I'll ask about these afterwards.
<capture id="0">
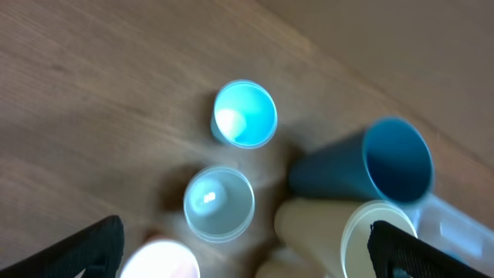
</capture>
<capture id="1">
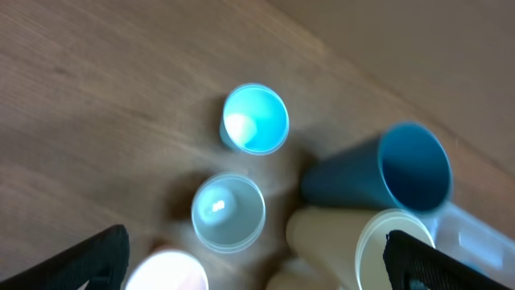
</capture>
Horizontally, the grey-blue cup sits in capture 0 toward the right.
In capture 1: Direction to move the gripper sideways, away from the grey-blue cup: left.
